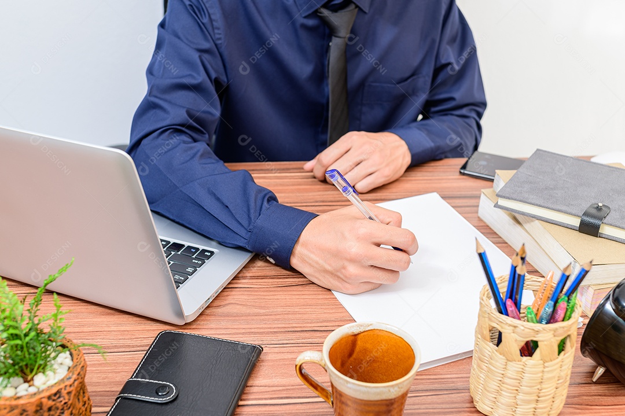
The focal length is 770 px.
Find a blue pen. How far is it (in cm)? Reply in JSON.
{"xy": [352, 195], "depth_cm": 79.2}
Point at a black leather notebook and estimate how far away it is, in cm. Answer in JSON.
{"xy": [188, 376], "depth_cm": 63.3}
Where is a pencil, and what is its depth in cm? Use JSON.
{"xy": [491, 279], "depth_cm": 58.1}
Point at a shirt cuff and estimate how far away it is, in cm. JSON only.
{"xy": [278, 232], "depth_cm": 79.7}
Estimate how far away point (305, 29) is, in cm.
111.2
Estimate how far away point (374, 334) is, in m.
0.60
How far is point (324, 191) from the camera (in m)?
0.97
